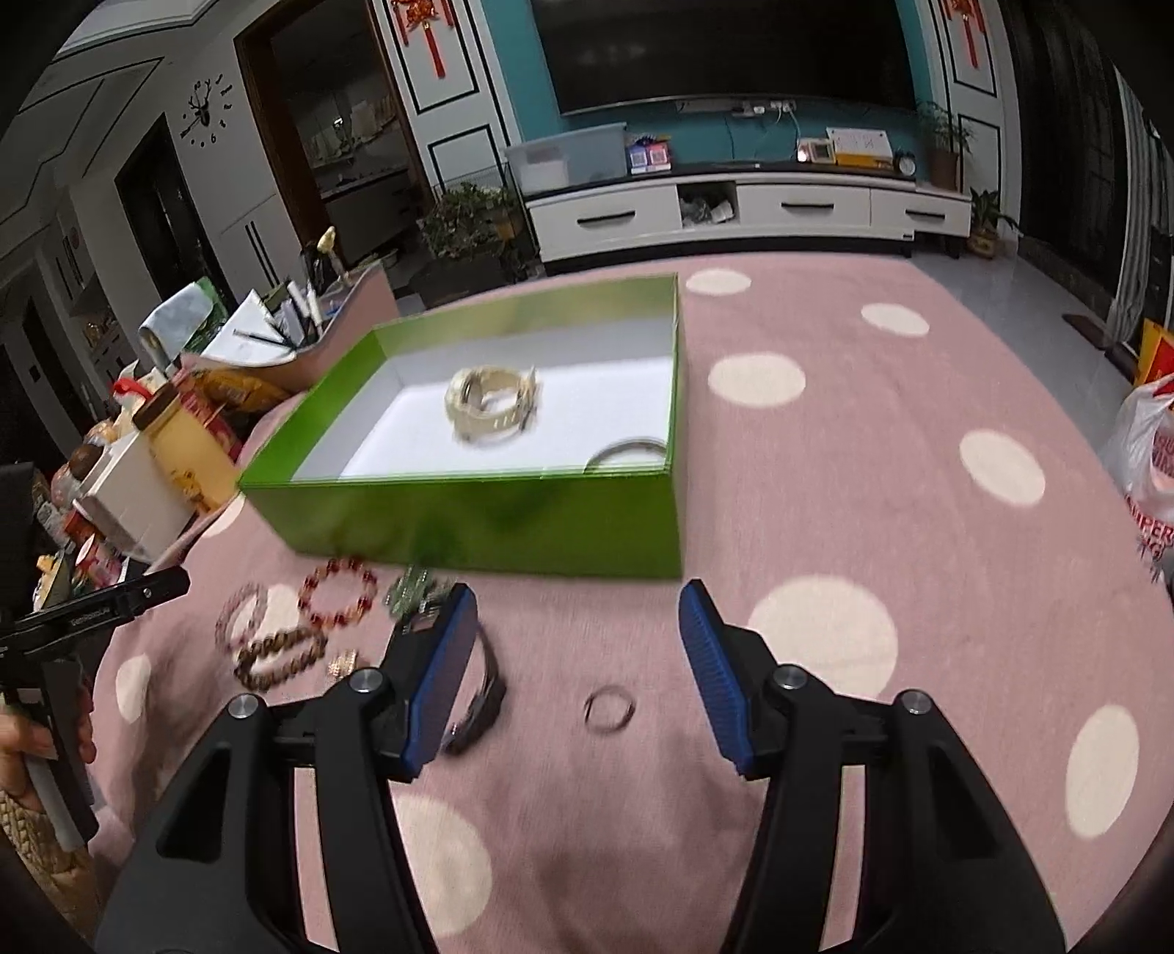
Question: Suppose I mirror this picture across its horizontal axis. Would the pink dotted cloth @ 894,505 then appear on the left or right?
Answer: Right

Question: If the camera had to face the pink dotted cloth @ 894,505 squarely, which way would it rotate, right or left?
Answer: Right

